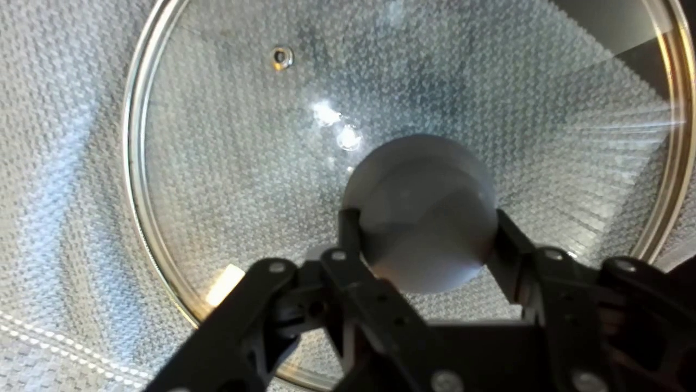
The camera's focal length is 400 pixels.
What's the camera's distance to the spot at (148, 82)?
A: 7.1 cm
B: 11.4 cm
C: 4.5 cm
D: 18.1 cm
D: 18.1 cm
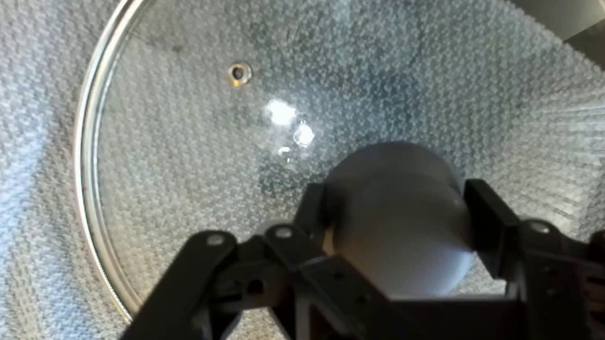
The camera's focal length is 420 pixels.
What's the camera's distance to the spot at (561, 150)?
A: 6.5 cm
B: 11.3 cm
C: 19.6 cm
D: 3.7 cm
C: 19.6 cm
